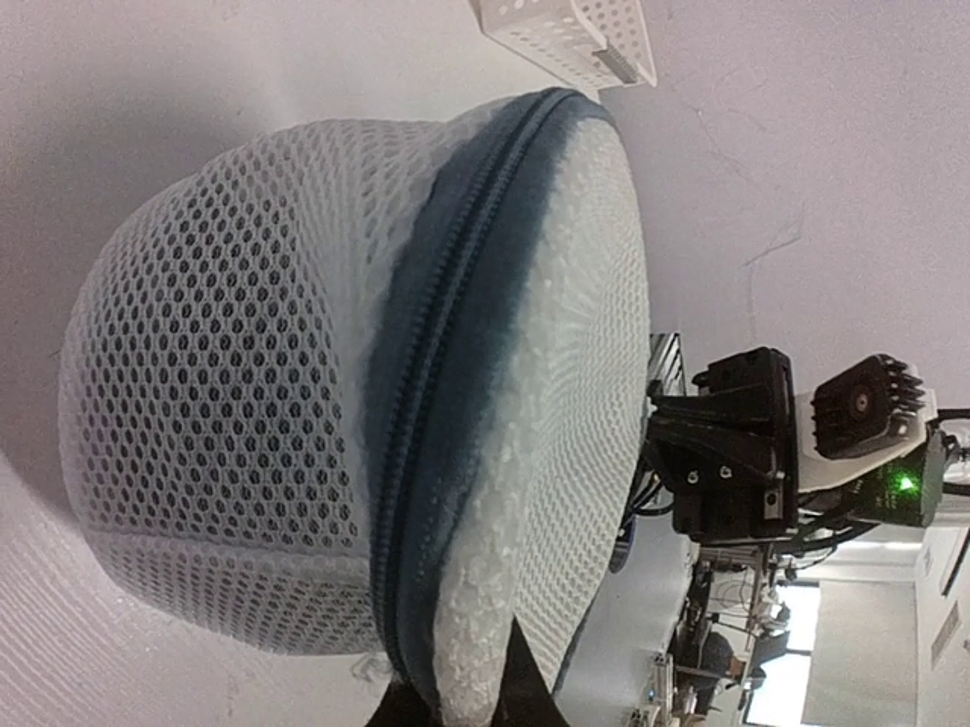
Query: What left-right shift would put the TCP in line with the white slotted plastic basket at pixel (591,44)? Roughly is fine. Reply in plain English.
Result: Roughly 10 centimeters right.
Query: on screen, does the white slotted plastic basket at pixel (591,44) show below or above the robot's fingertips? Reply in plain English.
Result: The white slotted plastic basket at pixel (591,44) appears above the robot's fingertips in the image.
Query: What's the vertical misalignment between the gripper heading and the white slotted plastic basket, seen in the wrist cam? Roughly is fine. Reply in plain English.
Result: Jog 16 centimeters up.
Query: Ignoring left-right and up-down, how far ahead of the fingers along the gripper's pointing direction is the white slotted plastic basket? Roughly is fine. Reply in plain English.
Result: Estimated 37 centimeters.
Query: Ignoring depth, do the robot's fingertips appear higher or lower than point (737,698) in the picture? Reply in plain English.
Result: In the picture, the robot's fingertips appear higher than point (737,698).
